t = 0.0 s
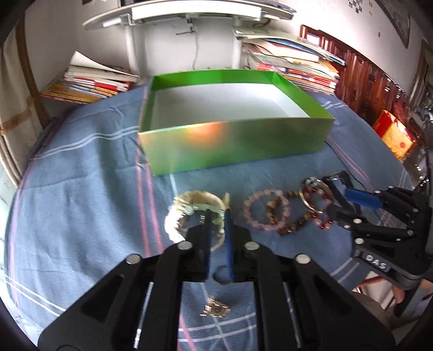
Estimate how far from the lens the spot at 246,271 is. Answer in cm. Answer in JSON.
{"estimate_cm": 6.6}
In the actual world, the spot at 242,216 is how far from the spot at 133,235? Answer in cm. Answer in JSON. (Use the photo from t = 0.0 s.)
{"estimate_cm": 12.6}
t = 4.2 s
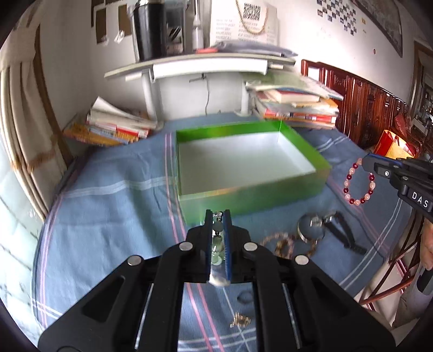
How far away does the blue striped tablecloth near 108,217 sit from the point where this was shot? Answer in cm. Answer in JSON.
{"estimate_cm": 27.6}
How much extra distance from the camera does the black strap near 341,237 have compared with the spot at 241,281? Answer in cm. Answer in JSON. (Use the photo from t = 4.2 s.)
{"estimate_cm": 15.9}
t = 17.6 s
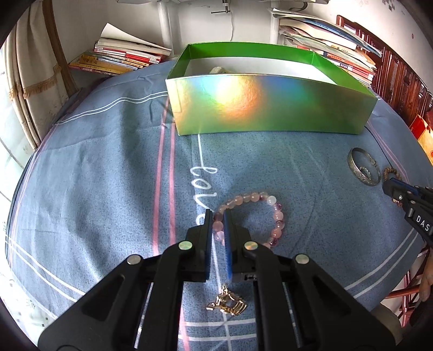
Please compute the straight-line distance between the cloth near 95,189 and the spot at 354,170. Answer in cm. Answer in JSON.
{"estimate_cm": 30.5}
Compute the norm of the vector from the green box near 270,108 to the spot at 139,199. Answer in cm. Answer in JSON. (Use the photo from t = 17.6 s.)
{"estimate_cm": 16.3}
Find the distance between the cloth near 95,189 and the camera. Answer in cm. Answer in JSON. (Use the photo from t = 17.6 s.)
{"estimate_cm": 15.3}
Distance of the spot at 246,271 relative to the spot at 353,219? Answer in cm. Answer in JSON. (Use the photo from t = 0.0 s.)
{"estimate_cm": 13.4}
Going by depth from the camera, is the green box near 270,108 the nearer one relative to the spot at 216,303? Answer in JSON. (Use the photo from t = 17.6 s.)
{"estimate": false}
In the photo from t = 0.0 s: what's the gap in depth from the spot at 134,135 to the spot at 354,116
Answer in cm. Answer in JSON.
{"estimate_cm": 11.3}
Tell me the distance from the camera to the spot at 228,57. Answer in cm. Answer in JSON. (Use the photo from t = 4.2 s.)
{"estimate_cm": 28.7}
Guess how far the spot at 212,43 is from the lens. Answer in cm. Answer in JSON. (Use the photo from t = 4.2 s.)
{"estimate_cm": 39.0}
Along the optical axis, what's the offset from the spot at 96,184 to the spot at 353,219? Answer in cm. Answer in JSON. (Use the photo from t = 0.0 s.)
{"estimate_cm": -8.0}
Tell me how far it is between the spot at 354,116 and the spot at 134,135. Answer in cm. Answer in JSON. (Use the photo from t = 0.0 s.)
{"estimate_cm": 62.2}
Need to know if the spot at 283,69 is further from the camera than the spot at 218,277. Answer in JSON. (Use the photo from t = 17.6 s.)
{"estimate": true}
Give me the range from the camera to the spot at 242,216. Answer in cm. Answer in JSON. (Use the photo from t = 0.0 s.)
{"estimate_cm": 18.4}
